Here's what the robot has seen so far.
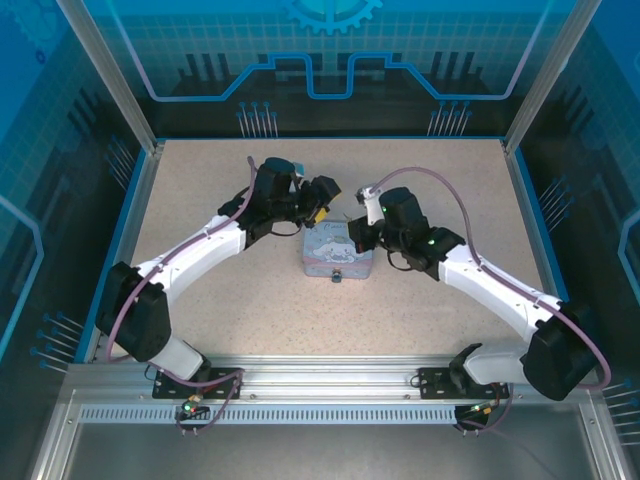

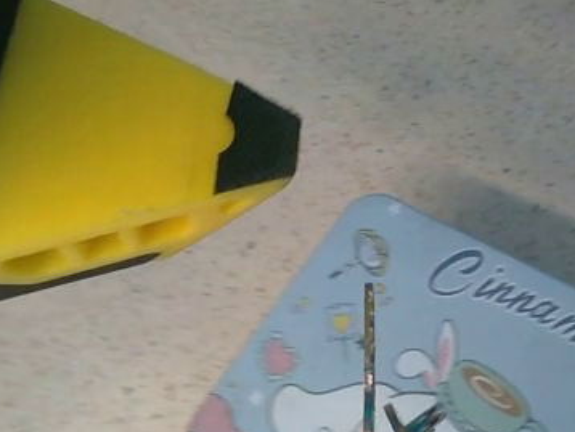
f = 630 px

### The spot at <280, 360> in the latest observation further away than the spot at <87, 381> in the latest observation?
No

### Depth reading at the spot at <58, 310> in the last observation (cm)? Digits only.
40.3

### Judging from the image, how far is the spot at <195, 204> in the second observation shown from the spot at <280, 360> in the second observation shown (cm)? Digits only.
13.7

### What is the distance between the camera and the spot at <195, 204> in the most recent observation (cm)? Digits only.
11.6

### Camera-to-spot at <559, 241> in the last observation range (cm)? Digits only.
29.3

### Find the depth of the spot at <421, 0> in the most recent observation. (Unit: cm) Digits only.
40.7

